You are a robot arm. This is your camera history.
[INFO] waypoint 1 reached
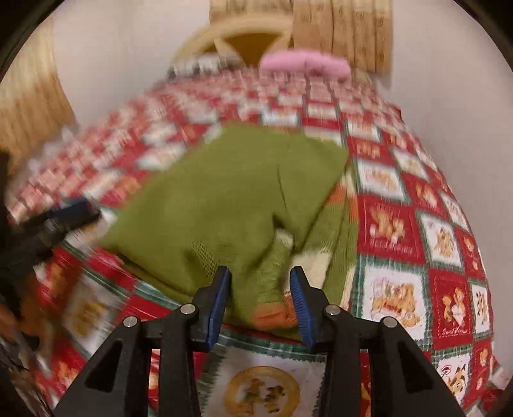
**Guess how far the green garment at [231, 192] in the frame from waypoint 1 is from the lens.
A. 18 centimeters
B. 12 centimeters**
A

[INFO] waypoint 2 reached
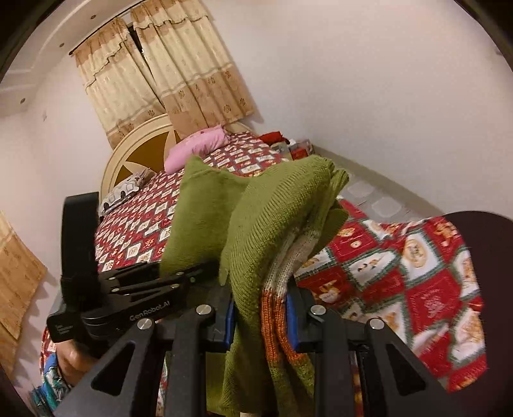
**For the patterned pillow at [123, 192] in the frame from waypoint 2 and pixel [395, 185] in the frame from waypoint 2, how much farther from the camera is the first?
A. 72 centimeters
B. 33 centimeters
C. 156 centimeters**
B

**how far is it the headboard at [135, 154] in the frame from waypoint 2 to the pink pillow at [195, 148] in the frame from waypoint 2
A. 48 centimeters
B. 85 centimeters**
B

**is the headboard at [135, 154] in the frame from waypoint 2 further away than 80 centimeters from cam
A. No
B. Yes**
B

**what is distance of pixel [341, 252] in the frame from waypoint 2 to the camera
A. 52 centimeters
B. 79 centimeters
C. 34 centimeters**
C

